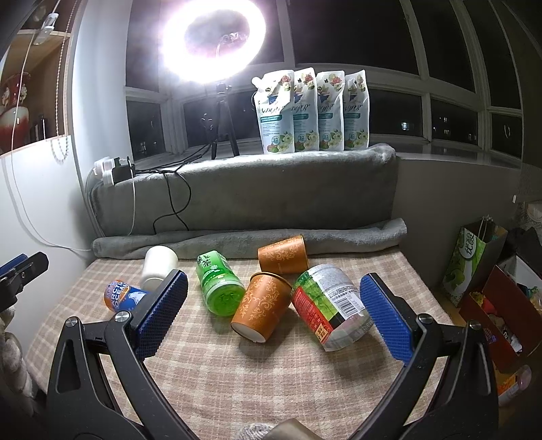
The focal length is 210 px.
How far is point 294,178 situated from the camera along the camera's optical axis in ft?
1.37

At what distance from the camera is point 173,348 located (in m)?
0.23

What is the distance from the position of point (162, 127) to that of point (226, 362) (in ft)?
4.05

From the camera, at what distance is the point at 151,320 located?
0.07 meters

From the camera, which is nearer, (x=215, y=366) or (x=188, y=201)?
(x=215, y=366)

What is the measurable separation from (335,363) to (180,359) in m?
0.21

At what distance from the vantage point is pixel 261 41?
382mm

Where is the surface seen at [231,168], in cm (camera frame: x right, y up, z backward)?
(-8.3, 9.4, -42.0)

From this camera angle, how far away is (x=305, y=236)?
1.357 ft

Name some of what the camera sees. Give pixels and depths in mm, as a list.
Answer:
- grey blanket roll (251, 240): 432 mm
- checked cloth table (271, 382): 187 mm
- orange patterned paper cup (261, 310): 243 mm
- green tea can (219, 286): 276 mm

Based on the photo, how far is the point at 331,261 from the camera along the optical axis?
400 mm

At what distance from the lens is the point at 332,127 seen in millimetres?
487

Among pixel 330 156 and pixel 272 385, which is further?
pixel 330 156

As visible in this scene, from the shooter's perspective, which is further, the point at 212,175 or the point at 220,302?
the point at 212,175

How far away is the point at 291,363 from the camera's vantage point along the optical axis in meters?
0.21

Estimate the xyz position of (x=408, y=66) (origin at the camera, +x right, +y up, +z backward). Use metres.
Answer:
(0.871, 0.944, -0.862)

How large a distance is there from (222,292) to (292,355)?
132 mm

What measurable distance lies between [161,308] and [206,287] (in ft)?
0.74
